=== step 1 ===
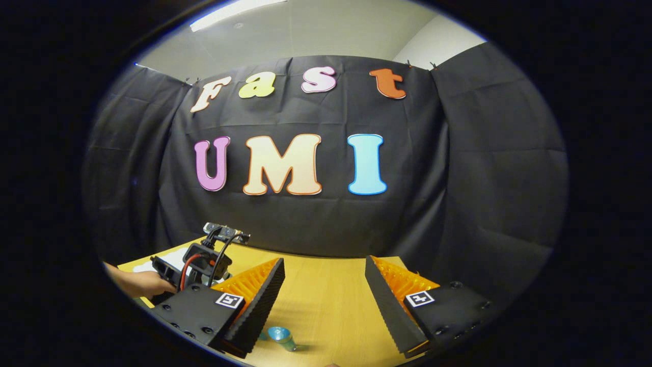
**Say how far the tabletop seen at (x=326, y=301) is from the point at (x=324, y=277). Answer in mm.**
The distance is about 147 mm.

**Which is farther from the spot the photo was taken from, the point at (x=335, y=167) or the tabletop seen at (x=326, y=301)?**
The farther one is the point at (x=335, y=167).

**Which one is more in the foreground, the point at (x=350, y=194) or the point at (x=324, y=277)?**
The point at (x=324, y=277), by the look of it.

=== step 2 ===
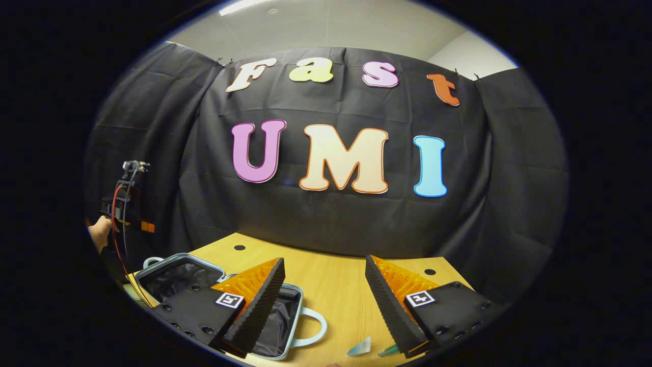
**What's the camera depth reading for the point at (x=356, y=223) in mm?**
Roughly 659 mm.

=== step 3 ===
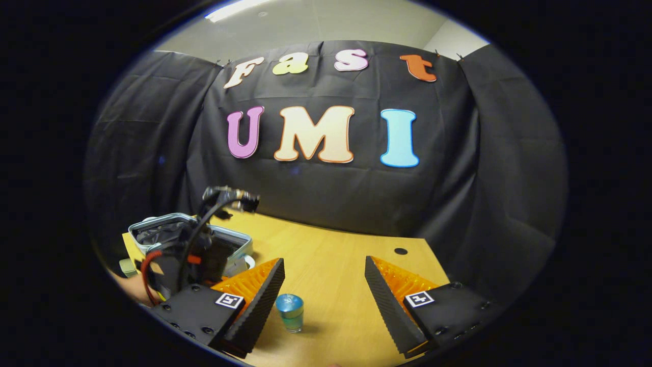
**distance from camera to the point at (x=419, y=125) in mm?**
Maybe 611 mm.

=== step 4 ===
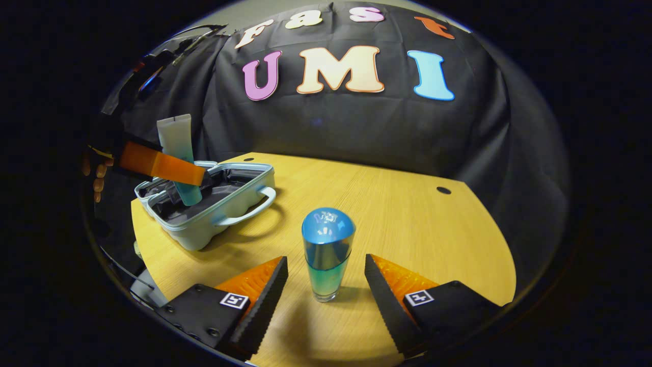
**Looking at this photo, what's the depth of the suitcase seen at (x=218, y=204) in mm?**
Estimated at 262 mm.

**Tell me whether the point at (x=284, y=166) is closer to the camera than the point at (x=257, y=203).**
nope

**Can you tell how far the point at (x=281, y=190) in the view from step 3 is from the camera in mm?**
770 mm or so.

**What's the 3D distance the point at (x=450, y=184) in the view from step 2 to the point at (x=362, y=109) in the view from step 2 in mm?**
They're about 570 mm apart.

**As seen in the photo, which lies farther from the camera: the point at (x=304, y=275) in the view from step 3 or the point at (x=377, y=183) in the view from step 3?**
I'd go with the point at (x=377, y=183) in the view from step 3.

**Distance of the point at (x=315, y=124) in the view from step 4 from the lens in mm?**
Maybe 667 mm.

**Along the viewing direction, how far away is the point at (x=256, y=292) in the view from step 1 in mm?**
The camera is 81 mm from the point at (x=256, y=292) in the view from step 1.

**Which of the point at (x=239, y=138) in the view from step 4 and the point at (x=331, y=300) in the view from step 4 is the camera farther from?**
I'd go with the point at (x=239, y=138) in the view from step 4.

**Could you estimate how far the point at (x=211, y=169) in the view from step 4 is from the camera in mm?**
It's roughly 421 mm from the lens.

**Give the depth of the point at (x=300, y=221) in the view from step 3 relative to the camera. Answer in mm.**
Looks like 781 mm.

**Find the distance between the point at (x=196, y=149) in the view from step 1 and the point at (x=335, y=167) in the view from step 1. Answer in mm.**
I'd say 785 mm.

